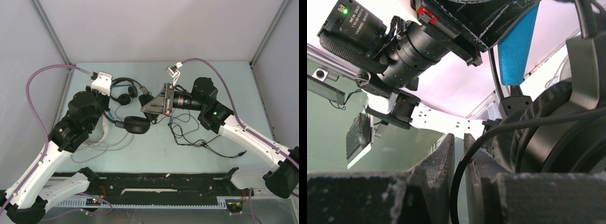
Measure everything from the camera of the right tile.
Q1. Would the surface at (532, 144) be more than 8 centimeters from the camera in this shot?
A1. Yes.

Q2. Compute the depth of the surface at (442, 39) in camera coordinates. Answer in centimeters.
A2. 20.3

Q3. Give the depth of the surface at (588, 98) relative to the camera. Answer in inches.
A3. 3.8

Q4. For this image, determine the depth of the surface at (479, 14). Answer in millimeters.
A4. 203

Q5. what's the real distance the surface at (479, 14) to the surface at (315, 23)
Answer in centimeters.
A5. 60.5

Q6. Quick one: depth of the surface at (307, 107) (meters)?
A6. 1.138

